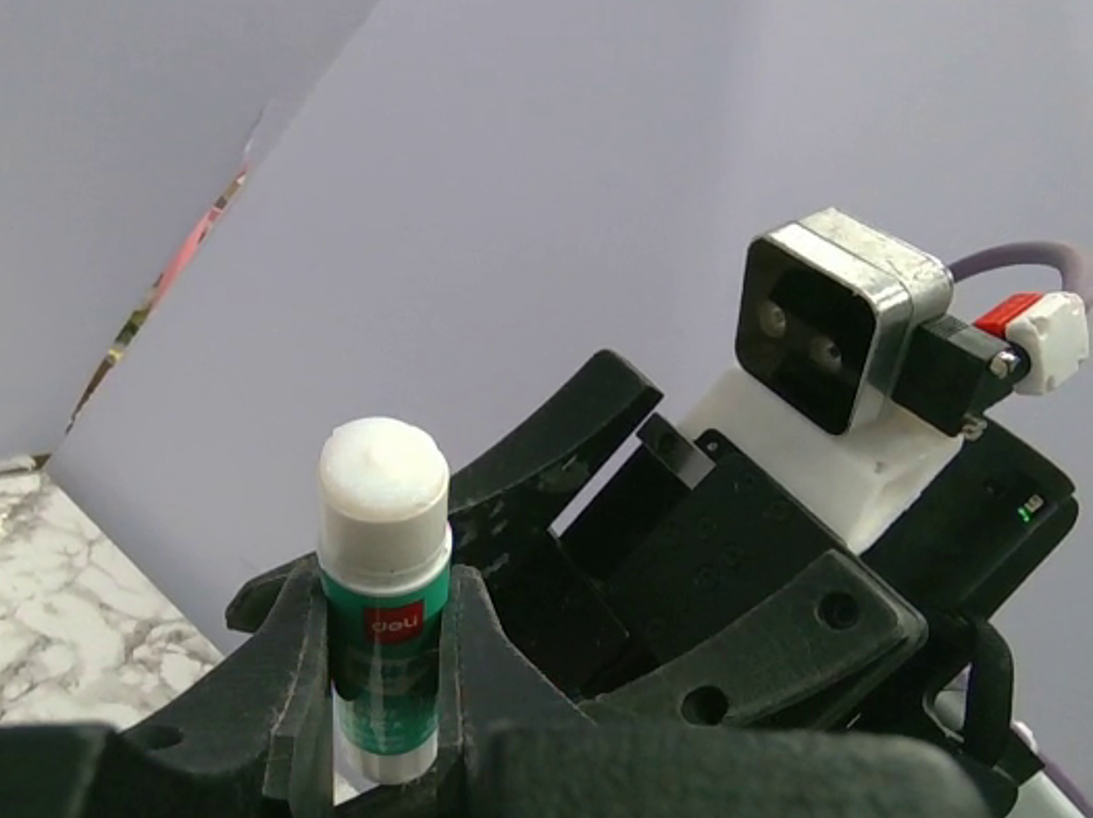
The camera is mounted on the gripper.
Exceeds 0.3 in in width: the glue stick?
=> Yes.
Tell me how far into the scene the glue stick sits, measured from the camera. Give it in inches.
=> That's 4.4 in.
